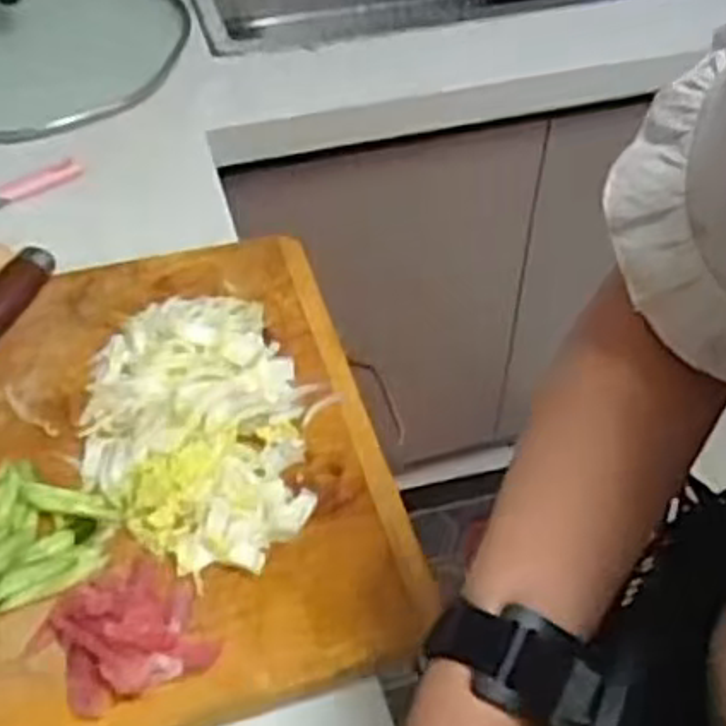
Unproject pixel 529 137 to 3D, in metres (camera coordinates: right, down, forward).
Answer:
(0.198, -0.266, 1.206)

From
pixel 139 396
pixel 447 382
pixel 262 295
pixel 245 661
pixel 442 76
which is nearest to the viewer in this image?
pixel 245 661

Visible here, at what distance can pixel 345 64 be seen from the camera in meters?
1.017

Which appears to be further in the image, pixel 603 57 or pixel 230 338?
pixel 603 57

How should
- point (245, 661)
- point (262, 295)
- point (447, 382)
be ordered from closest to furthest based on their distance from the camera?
point (245, 661) → point (262, 295) → point (447, 382)

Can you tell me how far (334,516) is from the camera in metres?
0.680

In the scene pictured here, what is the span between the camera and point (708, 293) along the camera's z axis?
0.366m

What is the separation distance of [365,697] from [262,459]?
6.61 inches

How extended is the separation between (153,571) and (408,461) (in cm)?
97.5

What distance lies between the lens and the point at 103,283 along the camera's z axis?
80.5cm

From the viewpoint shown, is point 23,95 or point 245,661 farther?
point 23,95

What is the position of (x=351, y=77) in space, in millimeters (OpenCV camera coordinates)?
(-10, -279, 1013)

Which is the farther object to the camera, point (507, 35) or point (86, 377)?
point (507, 35)

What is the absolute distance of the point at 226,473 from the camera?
2.253 ft

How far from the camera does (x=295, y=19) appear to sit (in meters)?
1.358

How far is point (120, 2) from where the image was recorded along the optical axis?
105.4cm

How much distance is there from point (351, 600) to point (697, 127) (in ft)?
1.258

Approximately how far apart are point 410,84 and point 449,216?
1.039 feet

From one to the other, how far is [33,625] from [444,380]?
3.178 ft

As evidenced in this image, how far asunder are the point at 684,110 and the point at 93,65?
0.825 metres

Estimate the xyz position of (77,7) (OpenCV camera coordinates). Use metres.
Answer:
(-0.277, -0.350, 1.045)

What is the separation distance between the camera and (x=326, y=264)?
1314mm

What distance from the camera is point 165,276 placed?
0.826m
